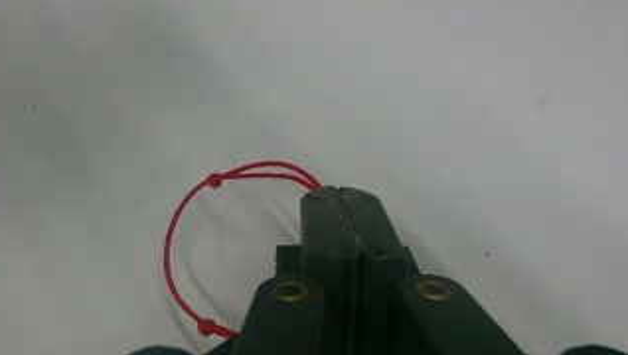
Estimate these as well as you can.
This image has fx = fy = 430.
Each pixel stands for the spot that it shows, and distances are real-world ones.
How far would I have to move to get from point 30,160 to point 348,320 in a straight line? 13.9 cm
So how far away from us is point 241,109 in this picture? 15.8 cm
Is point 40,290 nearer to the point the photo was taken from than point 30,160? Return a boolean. true
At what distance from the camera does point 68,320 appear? 12.6 cm
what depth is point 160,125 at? 15.8 cm
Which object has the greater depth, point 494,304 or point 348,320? point 494,304
